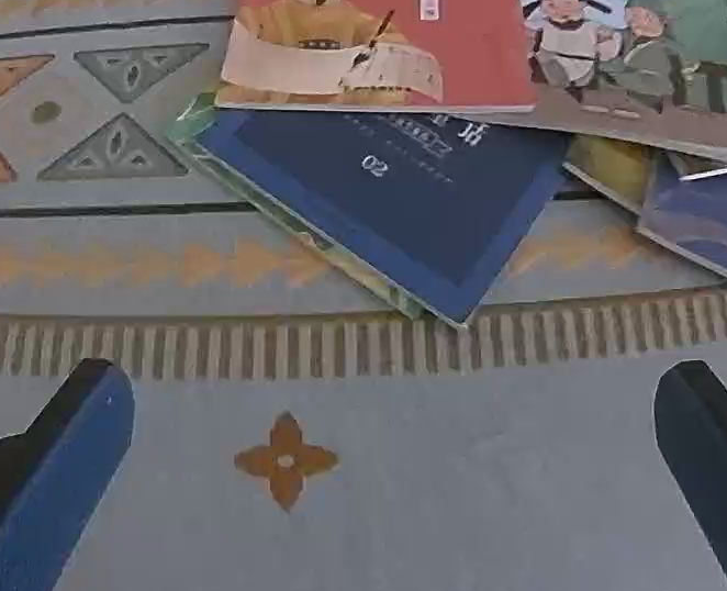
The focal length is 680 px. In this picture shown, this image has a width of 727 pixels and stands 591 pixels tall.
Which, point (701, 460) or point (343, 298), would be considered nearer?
point (701, 460)

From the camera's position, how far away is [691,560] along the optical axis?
275mm

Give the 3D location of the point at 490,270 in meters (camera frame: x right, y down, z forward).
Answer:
(0.059, -0.011, 0.313)

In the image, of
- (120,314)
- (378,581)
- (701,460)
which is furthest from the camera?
(120,314)

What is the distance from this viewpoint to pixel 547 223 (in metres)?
0.334

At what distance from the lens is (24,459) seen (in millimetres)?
86

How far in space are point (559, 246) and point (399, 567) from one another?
0.568ft

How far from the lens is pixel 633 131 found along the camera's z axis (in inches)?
12.50

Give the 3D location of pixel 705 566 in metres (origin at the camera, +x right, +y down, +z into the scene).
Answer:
(0.157, 0.136, 0.274)

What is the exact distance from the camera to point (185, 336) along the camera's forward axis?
0.307 m

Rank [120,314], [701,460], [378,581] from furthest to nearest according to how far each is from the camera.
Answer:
[120,314], [378,581], [701,460]

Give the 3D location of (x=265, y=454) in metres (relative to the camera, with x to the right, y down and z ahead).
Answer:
(-0.043, 0.071, 0.290)

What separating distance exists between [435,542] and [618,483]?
0.088 metres

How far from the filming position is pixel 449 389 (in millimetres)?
303

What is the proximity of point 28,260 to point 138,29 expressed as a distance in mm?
158

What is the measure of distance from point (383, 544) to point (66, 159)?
0.826 ft

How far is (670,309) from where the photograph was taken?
318 millimetres

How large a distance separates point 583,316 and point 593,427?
0.055 meters

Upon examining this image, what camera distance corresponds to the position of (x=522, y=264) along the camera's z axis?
0.326 m

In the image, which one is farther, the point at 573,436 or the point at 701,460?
the point at 573,436

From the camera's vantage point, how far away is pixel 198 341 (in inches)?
12.08

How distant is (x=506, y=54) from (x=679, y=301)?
0.160m
